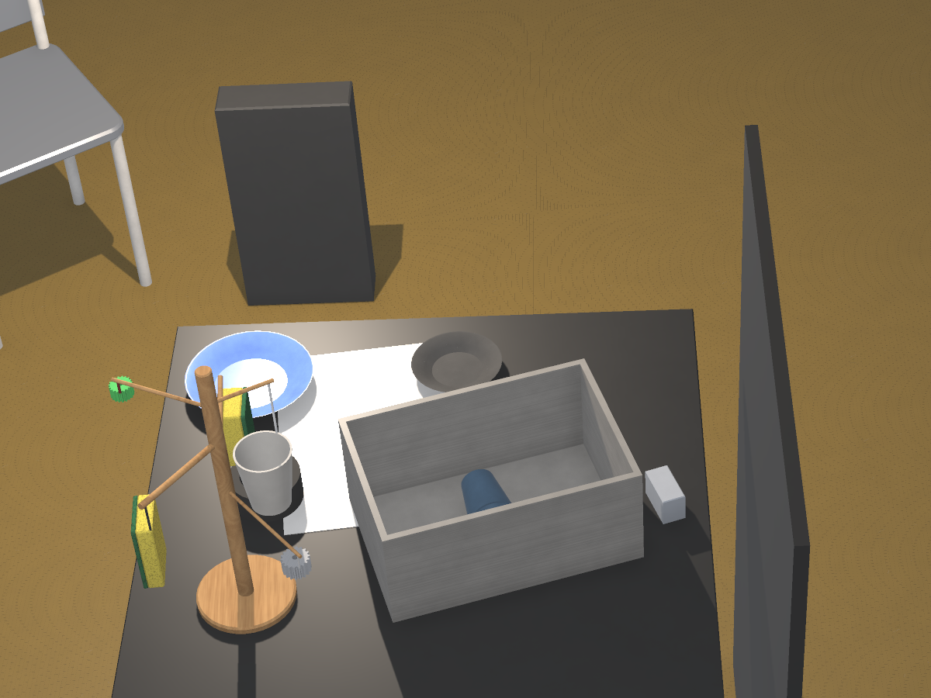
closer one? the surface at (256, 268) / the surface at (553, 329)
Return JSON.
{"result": "surface at (553, 329)"}
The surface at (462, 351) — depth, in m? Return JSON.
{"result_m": 3.62}
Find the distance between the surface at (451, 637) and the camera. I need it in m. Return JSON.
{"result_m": 3.18}
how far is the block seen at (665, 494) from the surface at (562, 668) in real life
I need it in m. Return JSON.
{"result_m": 0.33}
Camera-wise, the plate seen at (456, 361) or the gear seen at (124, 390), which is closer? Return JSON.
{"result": "gear"}
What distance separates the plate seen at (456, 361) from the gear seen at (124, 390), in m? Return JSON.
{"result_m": 0.72}
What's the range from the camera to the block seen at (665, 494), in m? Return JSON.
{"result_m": 3.30}
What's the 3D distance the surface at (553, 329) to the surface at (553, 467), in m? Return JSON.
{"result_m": 0.32}
